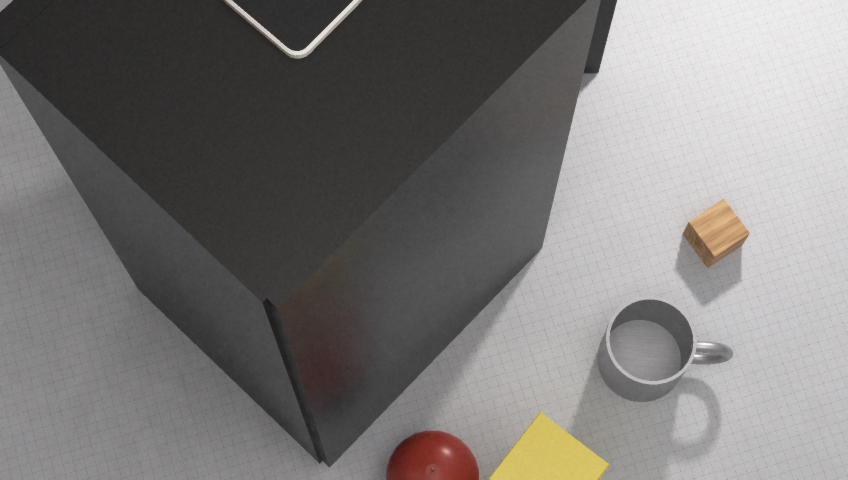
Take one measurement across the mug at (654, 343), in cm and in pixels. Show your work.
True size ≈ 9.5 cm
Edge pixels: (601, 373), (692, 323)
Size in the image = √((692 − 601)² + (373 − 323)²) = 104 px
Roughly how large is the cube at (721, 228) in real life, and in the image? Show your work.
True size ≈ 4.8 cm
Edge pixels: (694, 249), (737, 217)
Size in the image = √((737 − 694)² + (249 − 217)²) = 54 px
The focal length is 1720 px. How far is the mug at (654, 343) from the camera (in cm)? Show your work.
Distance = focal length × true size ÷ size in the image = 1720 × 9.5 ÷ 104 = 157.1 cm
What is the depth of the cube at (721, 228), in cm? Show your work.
Distance = focal length × true size ÷ size in the image = 1720 × 4.8 ÷ 54 = 152.9 cm
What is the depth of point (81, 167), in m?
1.148
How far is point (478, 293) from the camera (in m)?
1.477
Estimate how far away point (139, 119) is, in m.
1.006
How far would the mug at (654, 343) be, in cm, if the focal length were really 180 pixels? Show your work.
Distance = focal length × true size ÷ size in the image = 180 × 9.5 ÷ 104 = 16.4 cm
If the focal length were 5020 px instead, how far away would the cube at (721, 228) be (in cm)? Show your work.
Distance = focal length × true size ÷ size in the image = 5020 × 4.8 ÷ 54 = 446.2 cm
